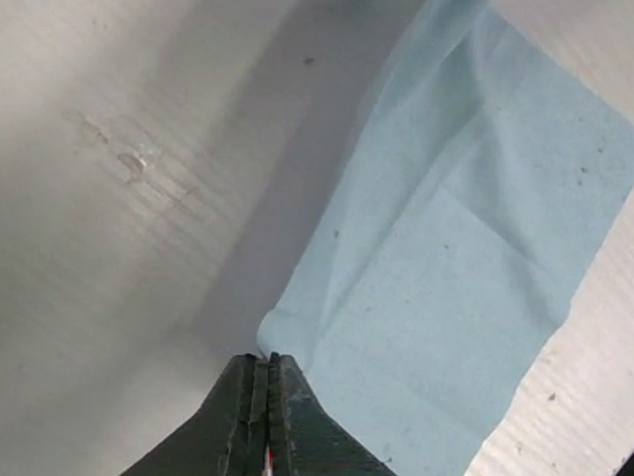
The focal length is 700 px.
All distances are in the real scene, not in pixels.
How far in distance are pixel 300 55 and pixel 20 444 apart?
127 millimetres

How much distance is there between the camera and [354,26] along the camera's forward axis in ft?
0.644

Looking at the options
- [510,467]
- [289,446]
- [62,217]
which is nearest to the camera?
[289,446]

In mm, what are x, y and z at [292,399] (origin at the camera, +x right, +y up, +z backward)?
(-4, -26, -111)

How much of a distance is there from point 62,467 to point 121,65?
0.348ft

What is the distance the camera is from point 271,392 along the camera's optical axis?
0.117 m

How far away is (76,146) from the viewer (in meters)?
0.175

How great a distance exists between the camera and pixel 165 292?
185 mm

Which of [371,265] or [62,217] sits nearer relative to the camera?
[62,217]

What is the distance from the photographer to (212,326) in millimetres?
190

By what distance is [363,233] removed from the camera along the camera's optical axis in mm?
201

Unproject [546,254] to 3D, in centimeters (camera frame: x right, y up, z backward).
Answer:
(7.1, -0.5, -22.2)

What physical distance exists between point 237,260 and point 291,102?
45 millimetres

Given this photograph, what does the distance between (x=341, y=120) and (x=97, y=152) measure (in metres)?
0.066

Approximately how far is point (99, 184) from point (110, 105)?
0.020m

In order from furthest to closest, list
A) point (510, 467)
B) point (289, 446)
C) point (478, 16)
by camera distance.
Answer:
point (510, 467)
point (478, 16)
point (289, 446)

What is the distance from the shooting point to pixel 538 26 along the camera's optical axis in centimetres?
21.5

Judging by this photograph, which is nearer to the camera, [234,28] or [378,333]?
[234,28]

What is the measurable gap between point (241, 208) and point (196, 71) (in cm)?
3.7

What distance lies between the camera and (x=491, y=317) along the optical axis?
8.58 inches

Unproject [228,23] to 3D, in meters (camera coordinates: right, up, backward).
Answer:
(-0.023, 0.056, -0.185)

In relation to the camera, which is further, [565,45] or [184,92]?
[565,45]

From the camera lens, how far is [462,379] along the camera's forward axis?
217mm
